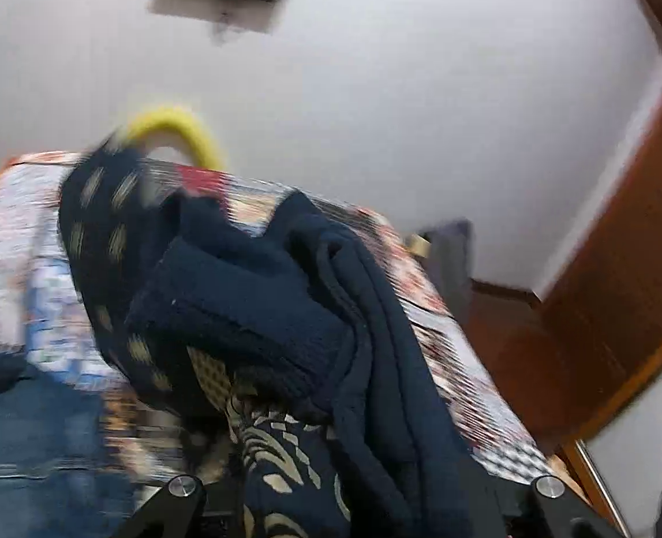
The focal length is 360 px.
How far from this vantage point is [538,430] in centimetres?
109.3

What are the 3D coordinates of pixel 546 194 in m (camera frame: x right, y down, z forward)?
(1.058, -0.399, 1.507)

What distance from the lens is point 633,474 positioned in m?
0.70

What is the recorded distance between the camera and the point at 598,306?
1509 millimetres

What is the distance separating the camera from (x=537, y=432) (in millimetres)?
1087

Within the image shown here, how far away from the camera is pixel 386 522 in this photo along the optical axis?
0.181ft

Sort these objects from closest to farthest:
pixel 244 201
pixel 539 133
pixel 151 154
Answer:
pixel 244 201 → pixel 151 154 → pixel 539 133

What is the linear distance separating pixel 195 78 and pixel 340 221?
2.566 ft

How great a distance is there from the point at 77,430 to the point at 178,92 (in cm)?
103.3

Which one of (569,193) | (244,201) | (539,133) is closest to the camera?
(244,201)

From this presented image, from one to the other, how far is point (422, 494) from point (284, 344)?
0.05 m

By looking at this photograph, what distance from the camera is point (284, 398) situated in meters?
0.08

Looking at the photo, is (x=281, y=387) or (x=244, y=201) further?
(x=244, y=201)

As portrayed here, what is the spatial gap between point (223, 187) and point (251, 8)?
0.73m

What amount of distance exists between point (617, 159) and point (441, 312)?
1798mm

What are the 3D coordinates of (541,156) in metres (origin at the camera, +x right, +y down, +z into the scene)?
(0.945, -0.541, 1.362)

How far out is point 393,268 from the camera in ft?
1.86

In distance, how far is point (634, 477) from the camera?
0.70 meters

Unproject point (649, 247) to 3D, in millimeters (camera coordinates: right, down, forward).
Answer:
(1598, -159, 1255)

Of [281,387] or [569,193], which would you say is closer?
[281,387]

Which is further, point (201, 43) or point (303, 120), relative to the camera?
point (303, 120)

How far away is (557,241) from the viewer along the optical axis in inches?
68.89

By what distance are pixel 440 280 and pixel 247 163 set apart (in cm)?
84.2
